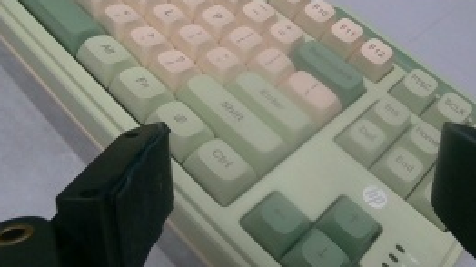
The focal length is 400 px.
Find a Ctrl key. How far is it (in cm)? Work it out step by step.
Position in the image: (217, 168)
Edge pixels: (199, 149), (242, 192)
Size in the image = √((242 − 199)² + (192 − 149)²) = 61 px
Actual size ≈ 2.2 cm
Distance = focal length × actual size ÷ size in the image = 400 × 2.2 ÷ 61 = 14.4 cm
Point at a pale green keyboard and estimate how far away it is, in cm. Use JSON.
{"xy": [155, 22], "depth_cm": 18.6}
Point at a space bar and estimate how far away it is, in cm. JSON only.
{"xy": [62, 17], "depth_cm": 17.1}
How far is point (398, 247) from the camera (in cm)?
14.5
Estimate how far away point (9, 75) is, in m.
0.179
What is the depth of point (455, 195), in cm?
9.0
